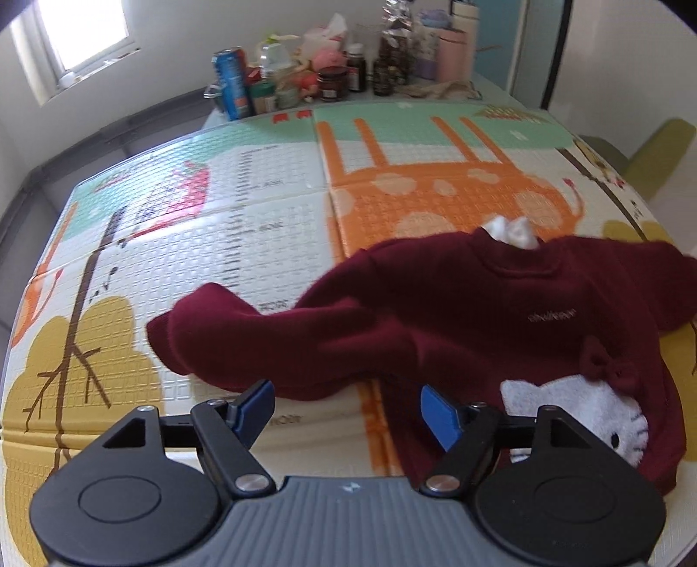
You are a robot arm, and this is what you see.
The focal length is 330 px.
- direct distance the blue can at (x=231, y=83)–the play mat at (x=183, y=244) (cm): 40.2
- which nearer the play mat at (x=183, y=244) vs the blue can at (x=231, y=83): play mat
- the maroon sweater at (x=458, y=314) camera distance (cm): 26.6
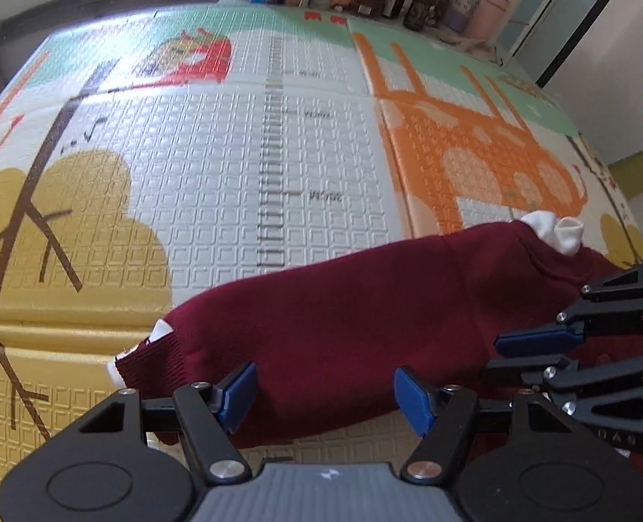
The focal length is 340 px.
- direct distance the white cuff at (x=556, y=231)–the patterned play mat at (x=218, y=159) (cm): 34.0
- which nearer the white cuff at (x=556, y=231) vs the maroon sweater at (x=362, y=325): maroon sweater
- the patterned play mat at (x=218, y=159) camera distance (cm): 28.5
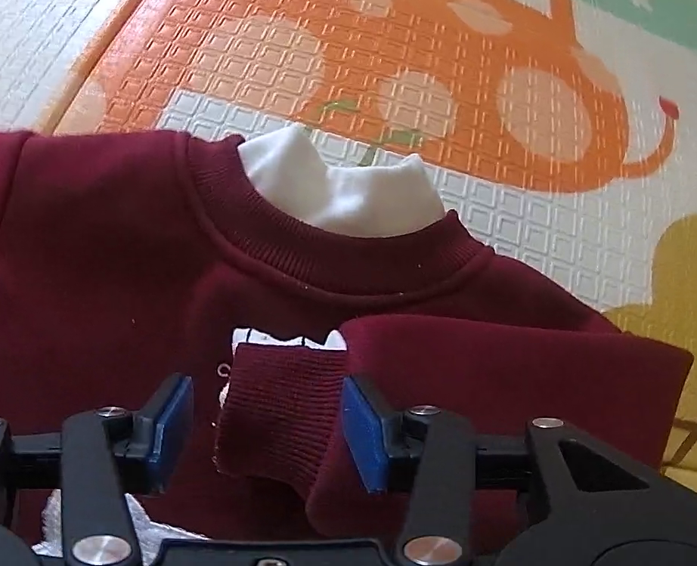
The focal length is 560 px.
- direct distance the sweatshirt at (x=94, y=258)–the mat at (x=425, y=39) (cm): 26.1
- which nearer the mat at (x=425, y=39) vs the folded sleeve at (x=501, y=371): folded sleeve
- the sweatshirt at (x=94, y=258) camera distance (cm): 23.7
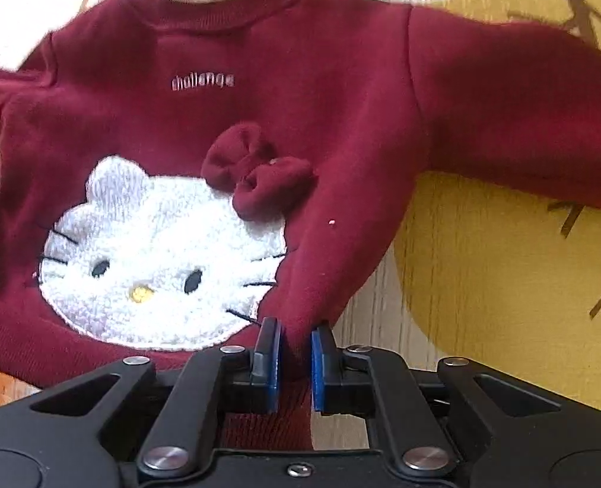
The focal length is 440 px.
- direct distance the surface at (x=491, y=246)–the surface at (x=547, y=53) (cm): 13.1
- which nearer the surface at (x=156, y=115) vs the surface at (x=117, y=332): surface at (x=117, y=332)
- the patterned play mat at (x=539, y=277) camera distance (cm): 26.1
